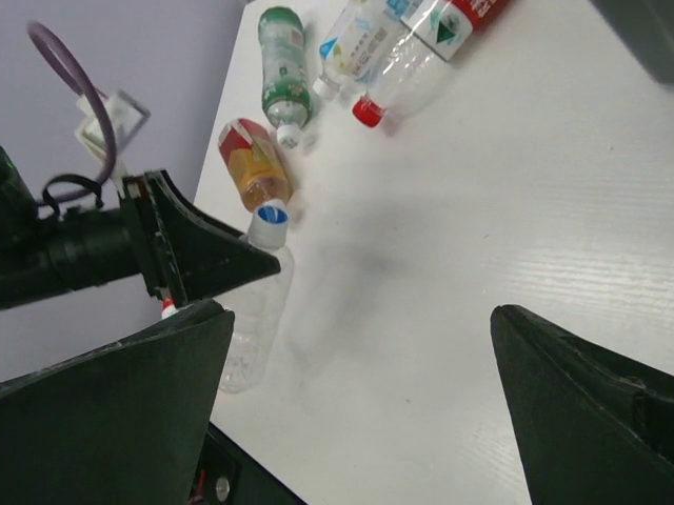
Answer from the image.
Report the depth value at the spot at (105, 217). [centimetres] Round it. 35 cm
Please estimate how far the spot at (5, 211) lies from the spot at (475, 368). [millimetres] 355 mm
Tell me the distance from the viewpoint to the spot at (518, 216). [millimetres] 367 mm
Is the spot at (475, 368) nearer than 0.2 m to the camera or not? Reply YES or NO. NO
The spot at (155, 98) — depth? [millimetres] 825 mm
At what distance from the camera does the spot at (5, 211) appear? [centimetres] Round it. 30 cm
